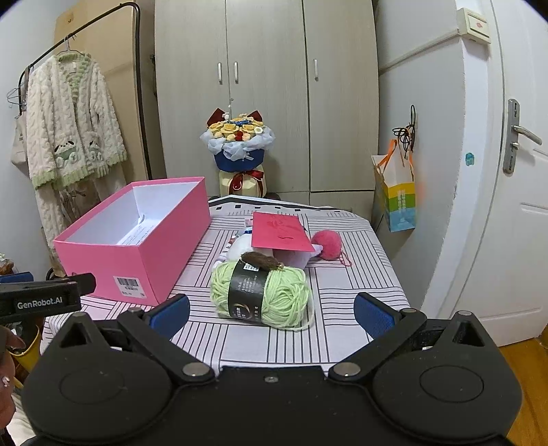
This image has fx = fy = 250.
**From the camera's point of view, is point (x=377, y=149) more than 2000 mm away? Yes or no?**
No

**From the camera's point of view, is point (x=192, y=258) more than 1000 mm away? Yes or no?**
No

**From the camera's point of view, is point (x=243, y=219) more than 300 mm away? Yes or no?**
Yes

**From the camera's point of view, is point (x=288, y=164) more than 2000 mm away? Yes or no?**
No

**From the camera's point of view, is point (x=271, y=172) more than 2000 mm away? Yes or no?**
No

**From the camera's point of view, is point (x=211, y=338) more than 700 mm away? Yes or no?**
No

